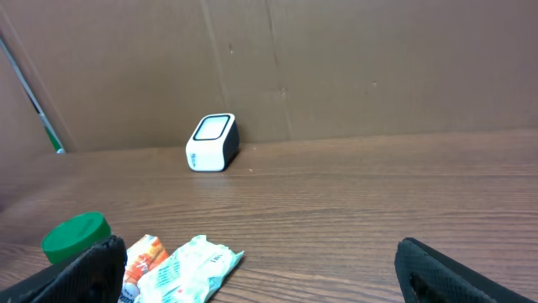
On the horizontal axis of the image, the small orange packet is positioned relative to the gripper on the left.
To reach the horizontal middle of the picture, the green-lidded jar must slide right.
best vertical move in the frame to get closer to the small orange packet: down
